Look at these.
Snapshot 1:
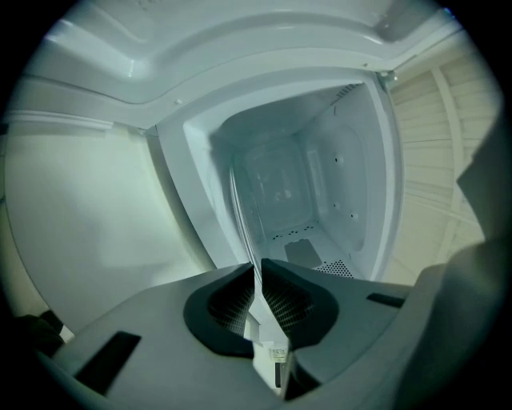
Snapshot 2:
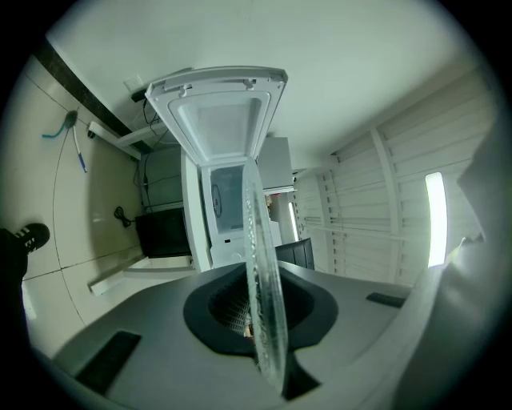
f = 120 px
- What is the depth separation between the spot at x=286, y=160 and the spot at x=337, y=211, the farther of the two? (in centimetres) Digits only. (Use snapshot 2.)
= 121.6
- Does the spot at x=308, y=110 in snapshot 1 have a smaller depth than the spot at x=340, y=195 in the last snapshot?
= yes
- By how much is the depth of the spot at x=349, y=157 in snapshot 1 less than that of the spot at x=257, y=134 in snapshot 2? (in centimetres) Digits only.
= 16.5
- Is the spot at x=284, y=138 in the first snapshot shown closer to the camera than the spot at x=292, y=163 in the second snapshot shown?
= yes
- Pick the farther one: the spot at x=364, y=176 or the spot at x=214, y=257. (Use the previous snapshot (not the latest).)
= spot at x=364, y=176
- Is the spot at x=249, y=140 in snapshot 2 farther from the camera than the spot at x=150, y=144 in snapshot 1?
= yes
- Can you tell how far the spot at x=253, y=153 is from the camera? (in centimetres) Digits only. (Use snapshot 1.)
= 32.5
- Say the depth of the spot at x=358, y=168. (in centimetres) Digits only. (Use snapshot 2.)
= 170.5
